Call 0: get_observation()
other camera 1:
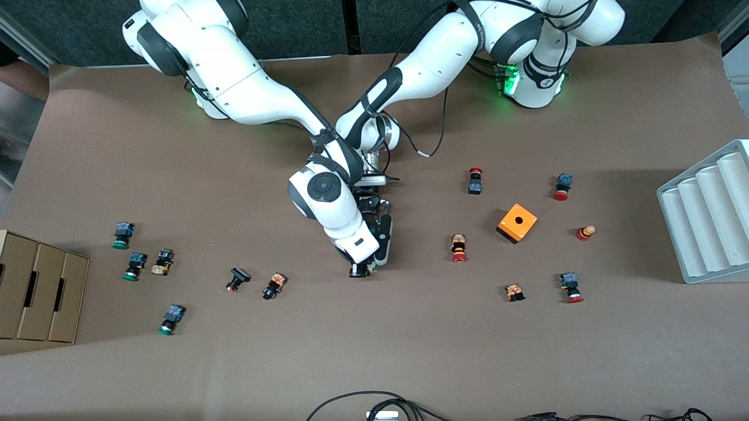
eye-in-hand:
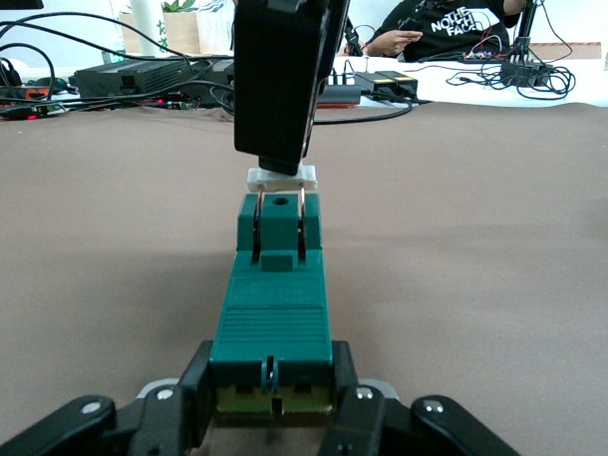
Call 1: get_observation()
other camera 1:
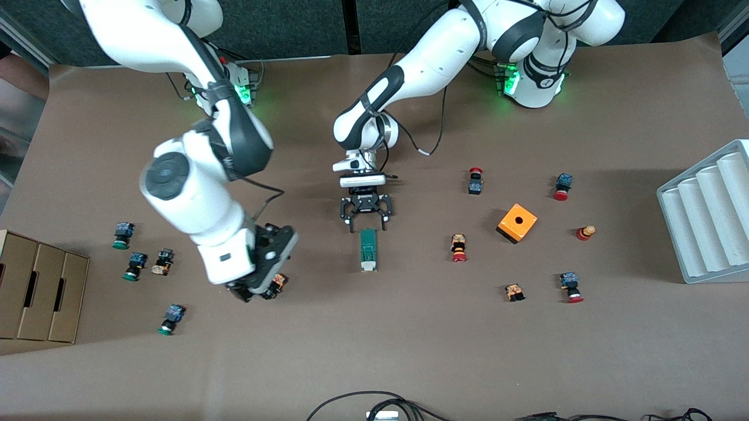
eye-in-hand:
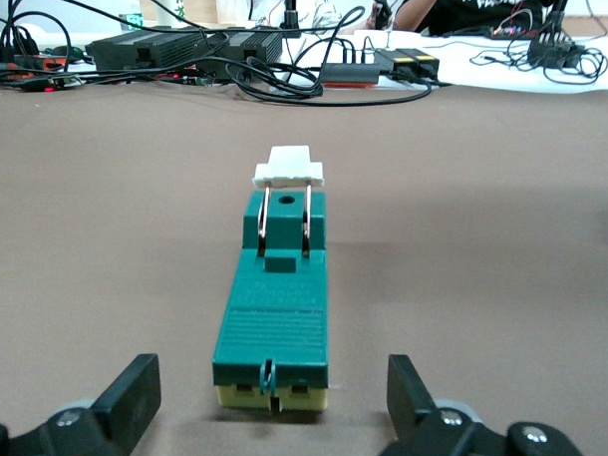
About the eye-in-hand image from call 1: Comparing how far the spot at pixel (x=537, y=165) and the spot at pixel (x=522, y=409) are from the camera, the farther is the spot at pixel (x=537, y=165).
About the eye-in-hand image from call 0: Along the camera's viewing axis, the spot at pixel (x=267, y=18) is 5.6 inches out.
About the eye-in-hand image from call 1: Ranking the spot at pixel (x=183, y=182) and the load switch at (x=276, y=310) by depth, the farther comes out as the spot at pixel (x=183, y=182).
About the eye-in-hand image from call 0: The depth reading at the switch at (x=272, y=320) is 5.8 inches.
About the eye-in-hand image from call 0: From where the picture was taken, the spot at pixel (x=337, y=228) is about 10.7 inches away.
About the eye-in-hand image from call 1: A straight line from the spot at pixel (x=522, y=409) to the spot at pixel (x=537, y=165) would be 10.7 inches long.
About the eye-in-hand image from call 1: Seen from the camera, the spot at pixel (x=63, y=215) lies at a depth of 11.2 inches.
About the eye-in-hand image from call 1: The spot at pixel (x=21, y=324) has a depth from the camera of 7.6 inches.
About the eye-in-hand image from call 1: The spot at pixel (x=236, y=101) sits 21.1 inches from the camera.
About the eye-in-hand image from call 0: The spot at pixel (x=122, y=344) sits 7.1 inches from the camera.
